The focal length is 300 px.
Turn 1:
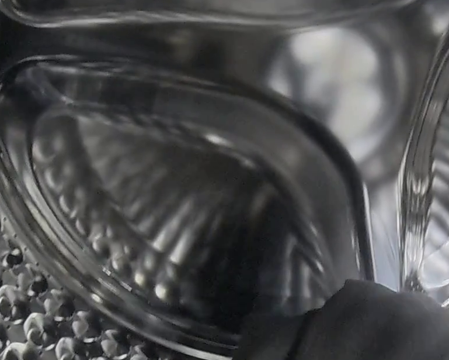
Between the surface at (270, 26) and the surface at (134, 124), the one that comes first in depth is the surface at (270, 26).
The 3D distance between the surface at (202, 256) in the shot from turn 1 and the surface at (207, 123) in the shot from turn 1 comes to 10.6 cm.
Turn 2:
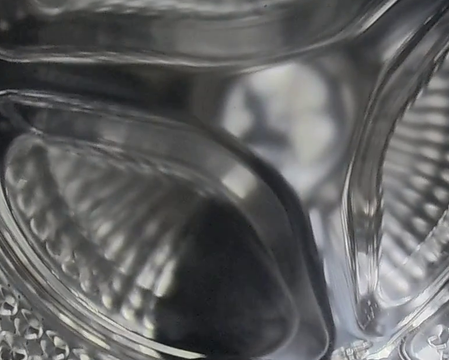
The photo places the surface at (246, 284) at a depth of 24.8 cm.
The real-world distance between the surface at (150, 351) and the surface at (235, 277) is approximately 11.9 cm.
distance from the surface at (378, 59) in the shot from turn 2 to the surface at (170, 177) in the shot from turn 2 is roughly 16.4 cm
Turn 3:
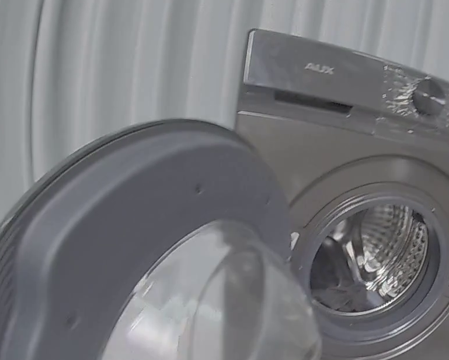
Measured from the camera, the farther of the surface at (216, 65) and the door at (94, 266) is the surface at (216, 65).
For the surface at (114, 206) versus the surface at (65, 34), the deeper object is the surface at (65, 34).
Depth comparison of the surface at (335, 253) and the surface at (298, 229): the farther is the surface at (335, 253).
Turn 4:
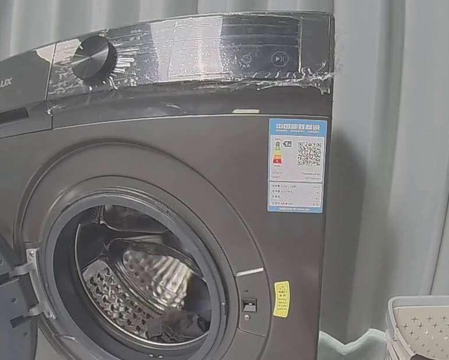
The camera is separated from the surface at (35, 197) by 46.9 cm.
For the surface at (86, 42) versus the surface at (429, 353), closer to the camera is the surface at (86, 42).
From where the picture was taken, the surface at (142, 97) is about 38.5 cm away.
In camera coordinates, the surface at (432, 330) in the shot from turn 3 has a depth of 51.6 cm.
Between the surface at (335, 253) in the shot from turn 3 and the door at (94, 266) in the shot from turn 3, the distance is 75.7 cm.
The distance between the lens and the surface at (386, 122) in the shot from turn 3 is 43.9 cm.
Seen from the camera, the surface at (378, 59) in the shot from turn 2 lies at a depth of 18.6 cm.
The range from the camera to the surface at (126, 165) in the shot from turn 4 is 41.8 cm.
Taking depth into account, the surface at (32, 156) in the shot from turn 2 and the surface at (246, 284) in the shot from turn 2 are 19.8 cm apart.
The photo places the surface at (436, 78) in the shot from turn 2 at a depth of 20.2 cm.
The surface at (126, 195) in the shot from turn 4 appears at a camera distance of 42.2 cm.
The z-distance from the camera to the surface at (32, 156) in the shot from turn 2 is 22.5 cm.
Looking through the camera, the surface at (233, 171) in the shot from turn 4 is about 37.3 cm away.
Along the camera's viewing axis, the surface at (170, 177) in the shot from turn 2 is 22.1 cm out.
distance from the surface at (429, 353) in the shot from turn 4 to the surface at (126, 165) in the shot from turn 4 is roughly 78.6 cm
